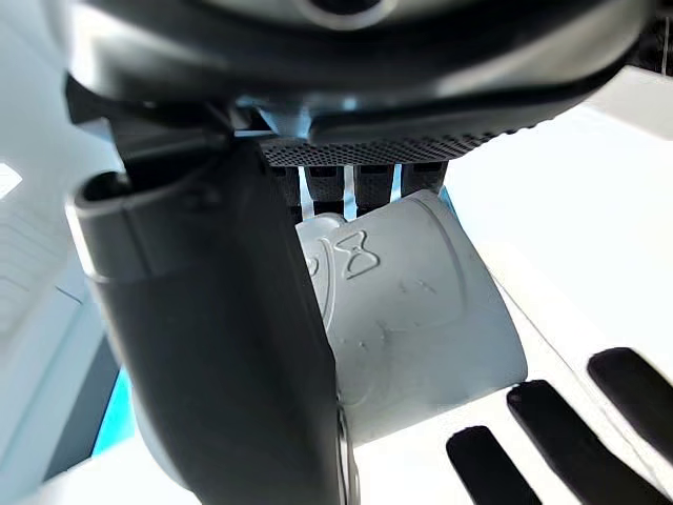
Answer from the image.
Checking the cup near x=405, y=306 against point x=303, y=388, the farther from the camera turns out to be the cup near x=405, y=306.
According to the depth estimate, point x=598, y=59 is 0.049 m from the camera.
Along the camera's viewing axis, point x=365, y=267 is 0.105 m out.
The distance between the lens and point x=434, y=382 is 0.090 m.
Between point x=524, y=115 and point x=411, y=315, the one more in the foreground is point x=524, y=115.
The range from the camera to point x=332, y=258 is 0.109 m.
